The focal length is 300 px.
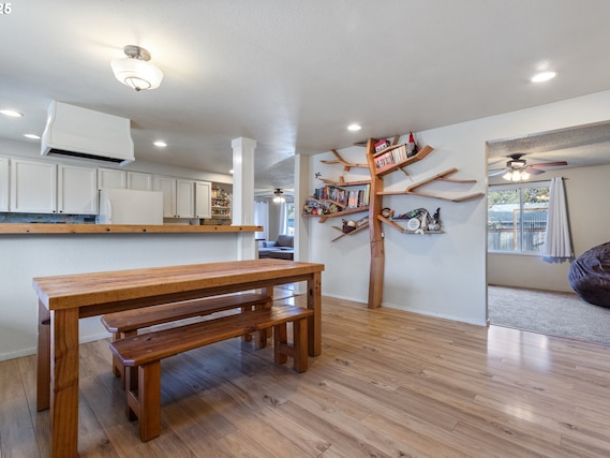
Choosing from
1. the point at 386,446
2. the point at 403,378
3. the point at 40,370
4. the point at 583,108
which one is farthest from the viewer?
the point at 583,108

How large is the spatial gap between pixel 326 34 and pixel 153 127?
8.58ft

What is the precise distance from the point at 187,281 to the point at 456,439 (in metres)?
1.57

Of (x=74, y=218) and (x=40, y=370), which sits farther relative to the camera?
(x=74, y=218)

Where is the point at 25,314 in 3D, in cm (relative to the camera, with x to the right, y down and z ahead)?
(-229, 70, 249)

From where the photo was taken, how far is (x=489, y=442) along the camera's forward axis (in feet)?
4.83

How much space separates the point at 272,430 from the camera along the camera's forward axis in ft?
5.12

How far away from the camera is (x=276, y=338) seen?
2346 mm

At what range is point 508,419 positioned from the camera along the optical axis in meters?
1.65

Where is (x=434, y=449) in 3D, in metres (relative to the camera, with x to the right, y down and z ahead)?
(0.61, 1.03, 1.42)

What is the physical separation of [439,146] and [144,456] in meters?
3.80

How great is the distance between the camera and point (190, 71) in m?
2.34

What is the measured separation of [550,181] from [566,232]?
94 centimetres

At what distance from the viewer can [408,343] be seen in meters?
2.76

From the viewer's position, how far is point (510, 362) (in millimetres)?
2398

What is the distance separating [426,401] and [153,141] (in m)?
4.34

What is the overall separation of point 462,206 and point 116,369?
3.59 m

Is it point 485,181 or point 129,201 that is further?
point 129,201

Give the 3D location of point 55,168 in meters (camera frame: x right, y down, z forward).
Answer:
(-3.57, -0.86, 4.36)

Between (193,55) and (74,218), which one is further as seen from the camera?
(74,218)

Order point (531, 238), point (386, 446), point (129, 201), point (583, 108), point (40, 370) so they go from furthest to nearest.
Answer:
point (531, 238)
point (129, 201)
point (583, 108)
point (40, 370)
point (386, 446)

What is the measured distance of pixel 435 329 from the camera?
10.3 ft

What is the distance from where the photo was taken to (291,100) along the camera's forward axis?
2.87 meters
